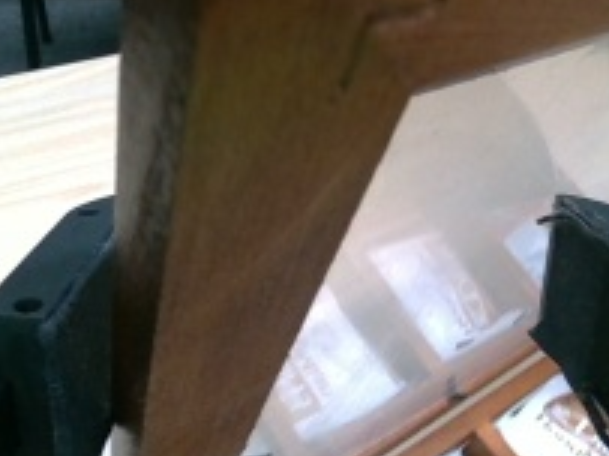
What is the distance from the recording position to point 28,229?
320mm

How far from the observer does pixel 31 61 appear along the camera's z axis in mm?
1097

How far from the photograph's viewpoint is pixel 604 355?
0.260ft

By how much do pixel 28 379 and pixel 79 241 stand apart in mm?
20

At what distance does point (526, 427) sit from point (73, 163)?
0.26 meters

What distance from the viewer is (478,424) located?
230 mm

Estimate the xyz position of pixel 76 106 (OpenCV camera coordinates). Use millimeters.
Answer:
(-139, -74, 392)

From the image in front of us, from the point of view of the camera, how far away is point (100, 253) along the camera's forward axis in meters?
0.08

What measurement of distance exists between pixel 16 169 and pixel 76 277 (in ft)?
1.00

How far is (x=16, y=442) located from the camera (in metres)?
0.07

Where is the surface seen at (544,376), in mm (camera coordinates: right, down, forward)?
(90, 56, 248)

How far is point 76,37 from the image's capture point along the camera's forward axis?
4.972 ft

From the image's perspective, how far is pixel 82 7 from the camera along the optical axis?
1.61m

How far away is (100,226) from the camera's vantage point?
84mm

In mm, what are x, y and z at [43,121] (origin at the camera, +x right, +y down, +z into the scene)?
(-153, -63, 377)
